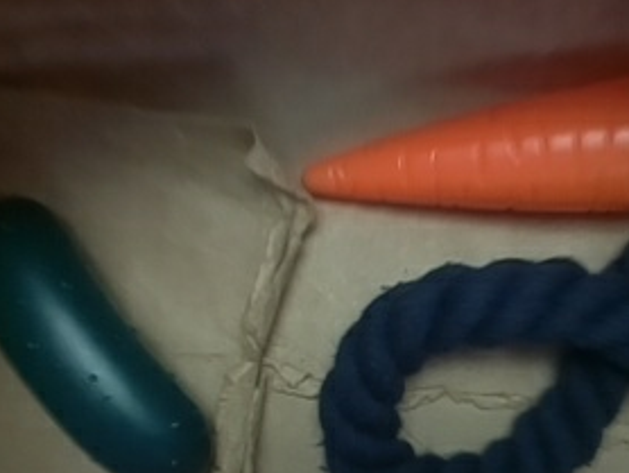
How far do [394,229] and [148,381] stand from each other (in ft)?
0.21

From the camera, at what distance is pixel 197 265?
6.72 inches

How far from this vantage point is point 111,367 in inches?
5.85

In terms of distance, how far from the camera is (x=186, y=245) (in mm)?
172

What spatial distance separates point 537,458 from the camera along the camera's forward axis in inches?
6.31

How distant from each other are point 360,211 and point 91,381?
70 mm

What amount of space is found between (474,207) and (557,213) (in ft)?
0.06

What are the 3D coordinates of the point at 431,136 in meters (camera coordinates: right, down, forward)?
(0.026, -0.022, 0.167)

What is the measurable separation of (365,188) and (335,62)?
28 mm

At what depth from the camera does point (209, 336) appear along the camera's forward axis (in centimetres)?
16.8

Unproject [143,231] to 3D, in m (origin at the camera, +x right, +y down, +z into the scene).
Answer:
(-0.038, -0.001, 0.172)

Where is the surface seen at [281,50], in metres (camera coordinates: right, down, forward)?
(-0.007, -0.039, 0.165)

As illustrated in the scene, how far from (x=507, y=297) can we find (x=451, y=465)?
42 mm

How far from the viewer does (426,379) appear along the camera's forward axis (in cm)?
16.9

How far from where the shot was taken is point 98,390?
148 mm

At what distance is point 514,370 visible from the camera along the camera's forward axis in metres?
0.17

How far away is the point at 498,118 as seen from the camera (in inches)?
6.52

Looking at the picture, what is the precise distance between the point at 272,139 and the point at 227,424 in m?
0.07
